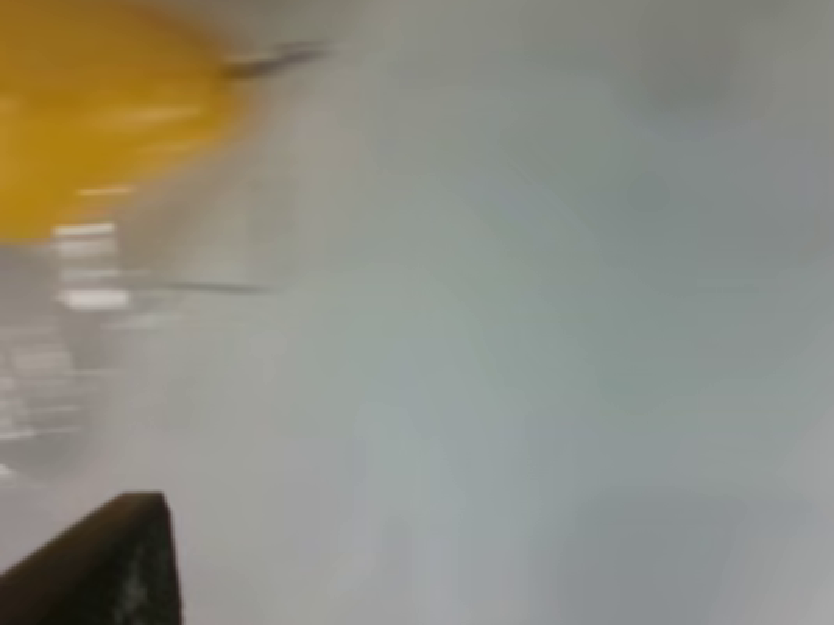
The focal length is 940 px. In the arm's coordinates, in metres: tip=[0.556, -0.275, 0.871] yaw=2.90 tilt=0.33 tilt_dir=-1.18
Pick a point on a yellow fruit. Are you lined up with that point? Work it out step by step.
Yellow fruit: at (95, 111)
Spot straight below the gripper: (614, 367)
Offset right in the picture ≈ -0.127 m
Offset up in the picture ≈ 0.068 m
Picture right, in the arm's axes = (cos(yaw), sin(yaw)) = (cos(2.90), sin(2.90)) = (-0.971, 0.239)
Picture up, in the arm's axes = (-sin(yaw), cos(yaw)) = (-0.239, -0.971)
Move = offset right × picture right + offset up × picture up = -0.127 × (-0.971, 0.239) + 0.068 × (-0.239, -0.971) = (0.107, -0.096) m
Target = tip + move = (0.556, -0.275) + (0.107, -0.096) = (0.663, -0.371) m
Length of the move = √(0.107² + (-0.096)²) = 0.144 m
Lined up (within 0.02 m)? 0.144 ≥ 0.02, so no
